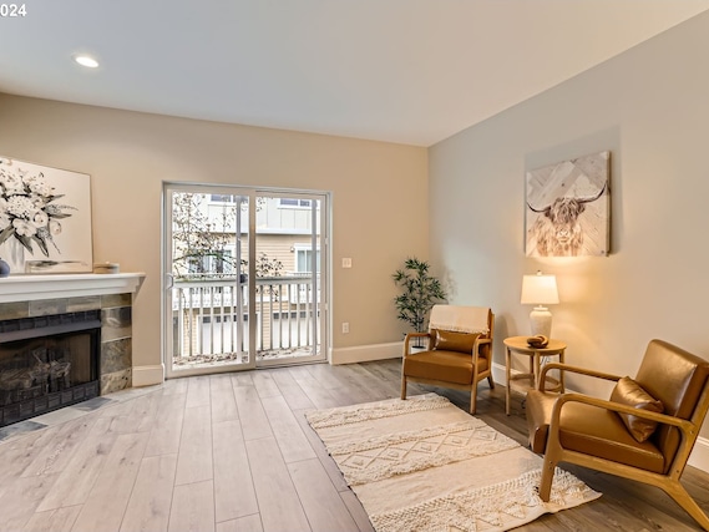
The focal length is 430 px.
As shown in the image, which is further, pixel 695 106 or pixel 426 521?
pixel 695 106

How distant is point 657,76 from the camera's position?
2766mm

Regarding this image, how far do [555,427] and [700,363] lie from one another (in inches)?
30.5

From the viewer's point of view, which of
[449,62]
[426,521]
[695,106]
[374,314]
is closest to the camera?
[426,521]

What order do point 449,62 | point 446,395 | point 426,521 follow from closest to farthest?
1. point 426,521
2. point 449,62
3. point 446,395

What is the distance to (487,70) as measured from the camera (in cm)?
325

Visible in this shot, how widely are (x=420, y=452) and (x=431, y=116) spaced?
3127 mm

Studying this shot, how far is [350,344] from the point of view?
201 inches

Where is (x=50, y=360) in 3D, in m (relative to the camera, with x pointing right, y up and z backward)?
(-2.57, -0.80, -3.69)

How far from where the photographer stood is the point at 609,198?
121 inches

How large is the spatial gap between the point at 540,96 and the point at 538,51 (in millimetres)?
797

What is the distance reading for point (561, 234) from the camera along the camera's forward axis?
11.3ft

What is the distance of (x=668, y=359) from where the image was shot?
2295 millimetres

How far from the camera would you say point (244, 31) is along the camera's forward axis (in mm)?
2784

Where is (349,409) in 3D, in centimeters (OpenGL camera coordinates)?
(-4, -119, -356)

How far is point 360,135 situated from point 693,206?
3312 millimetres

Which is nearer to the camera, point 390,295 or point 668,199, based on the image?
point 668,199

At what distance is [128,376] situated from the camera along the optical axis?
4.21m

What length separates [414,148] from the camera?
5.37 metres

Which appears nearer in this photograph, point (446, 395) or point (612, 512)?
point (612, 512)

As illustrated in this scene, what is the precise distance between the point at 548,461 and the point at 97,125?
4.55 meters

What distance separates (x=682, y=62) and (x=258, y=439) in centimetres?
375

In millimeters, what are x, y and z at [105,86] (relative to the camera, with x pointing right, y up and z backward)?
(-2073, 1496, -3627)
